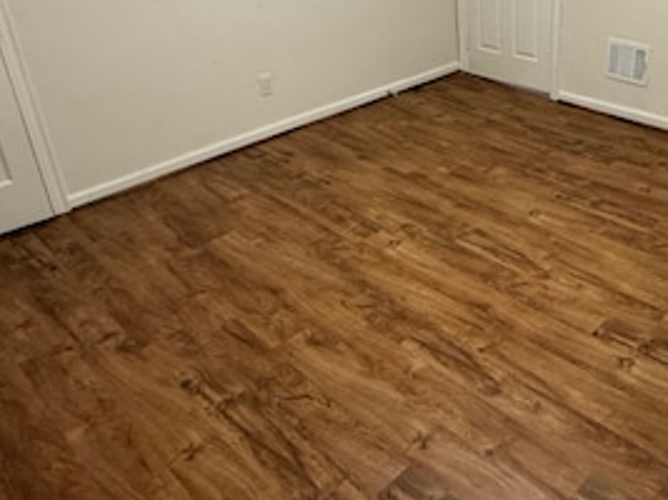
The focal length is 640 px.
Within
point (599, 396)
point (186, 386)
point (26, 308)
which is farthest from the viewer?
point (26, 308)

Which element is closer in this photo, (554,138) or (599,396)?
(599,396)

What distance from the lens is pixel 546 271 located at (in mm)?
2481

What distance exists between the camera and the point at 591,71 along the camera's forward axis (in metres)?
3.63

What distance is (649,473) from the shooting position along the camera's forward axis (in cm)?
172

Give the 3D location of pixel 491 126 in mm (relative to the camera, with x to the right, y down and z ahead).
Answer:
(959, -750, 3697)

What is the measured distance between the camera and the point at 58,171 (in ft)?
10.8

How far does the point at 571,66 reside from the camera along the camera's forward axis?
373cm

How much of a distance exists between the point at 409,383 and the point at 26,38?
2203 millimetres

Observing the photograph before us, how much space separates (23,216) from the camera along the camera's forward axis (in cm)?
329

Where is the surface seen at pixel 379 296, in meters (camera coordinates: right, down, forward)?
(0.20, 0.15, 2.52)

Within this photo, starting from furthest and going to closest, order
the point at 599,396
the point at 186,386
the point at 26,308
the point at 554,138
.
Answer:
the point at 554,138, the point at 26,308, the point at 186,386, the point at 599,396

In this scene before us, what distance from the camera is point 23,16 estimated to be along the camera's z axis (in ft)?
9.62

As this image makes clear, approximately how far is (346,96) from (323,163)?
2.55ft

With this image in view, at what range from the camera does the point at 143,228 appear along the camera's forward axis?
3171 mm

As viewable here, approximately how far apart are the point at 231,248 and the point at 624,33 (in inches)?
96.1

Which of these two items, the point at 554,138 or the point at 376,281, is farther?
the point at 554,138

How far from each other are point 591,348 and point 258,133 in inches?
92.9

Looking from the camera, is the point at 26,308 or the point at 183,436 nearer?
the point at 183,436

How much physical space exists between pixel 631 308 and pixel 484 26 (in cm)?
264

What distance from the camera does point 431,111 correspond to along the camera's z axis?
399cm

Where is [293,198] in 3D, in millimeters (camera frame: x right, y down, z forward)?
(-158, -277, 3240)

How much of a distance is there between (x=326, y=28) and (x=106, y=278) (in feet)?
6.18
